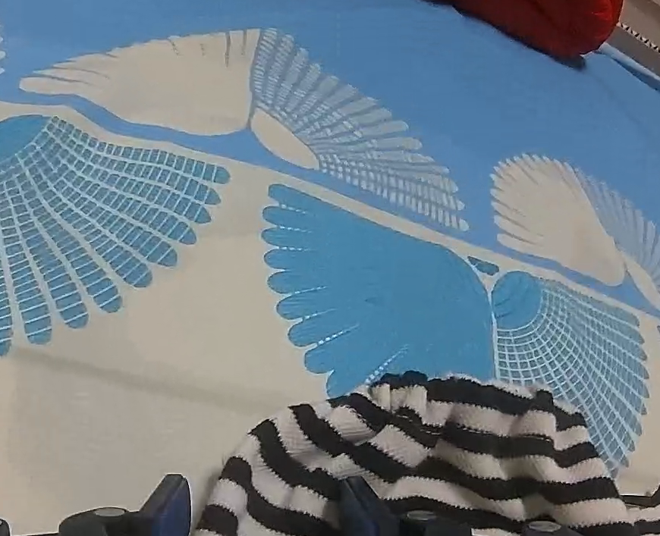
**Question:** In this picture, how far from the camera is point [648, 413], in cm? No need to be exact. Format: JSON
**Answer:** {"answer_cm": 31}

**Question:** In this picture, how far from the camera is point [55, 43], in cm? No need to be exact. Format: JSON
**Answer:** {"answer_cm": 32}

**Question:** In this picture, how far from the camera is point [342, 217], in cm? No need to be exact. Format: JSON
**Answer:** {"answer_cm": 30}

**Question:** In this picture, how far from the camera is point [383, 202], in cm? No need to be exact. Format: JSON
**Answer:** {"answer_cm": 33}

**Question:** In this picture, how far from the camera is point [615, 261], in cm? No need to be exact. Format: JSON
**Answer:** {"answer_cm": 40}

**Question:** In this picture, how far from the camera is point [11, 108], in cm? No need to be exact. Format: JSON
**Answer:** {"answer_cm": 27}

